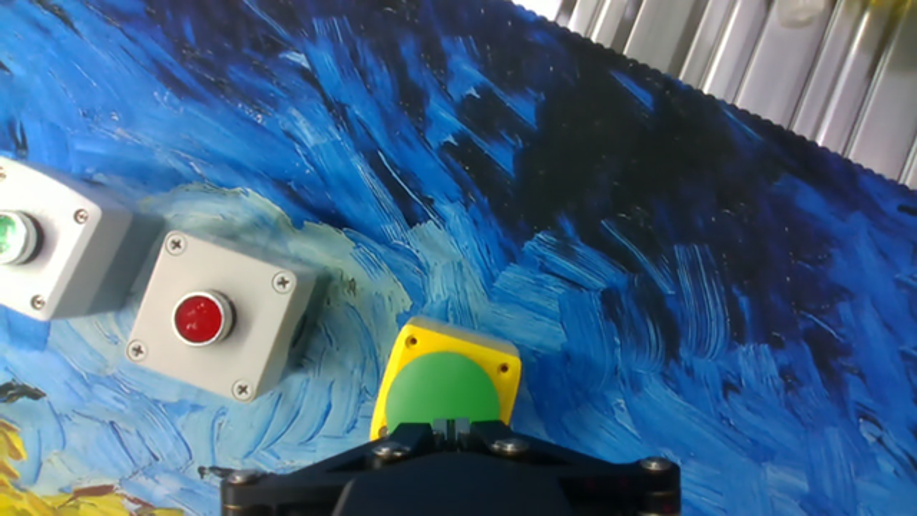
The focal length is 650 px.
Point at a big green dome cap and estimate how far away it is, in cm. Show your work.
Location: (436, 387)
Edge pixels: (391, 393), (493, 384)
Span in pixels = sqrt((493 - 391)**2 + (393 - 384)**2) = 102 px
Real span ~ 5.4 cm
Distance from the camera = focal length * real span / span in pixels = 650 * 5.4 / 102 = 34.4 cm
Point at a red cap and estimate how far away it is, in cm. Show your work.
Location: (201, 318)
Edge pixels: (198, 294), (198, 343)
Span in pixels = 343 - 294 = 49 px
Real span ~ 2.5 cm
Distance from the camera = focal length * real span / span in pixels = 650 * 2.5 / 49 = 33.2 cm
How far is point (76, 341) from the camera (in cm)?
42.5
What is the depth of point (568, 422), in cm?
41.9
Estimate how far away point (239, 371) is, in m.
0.34
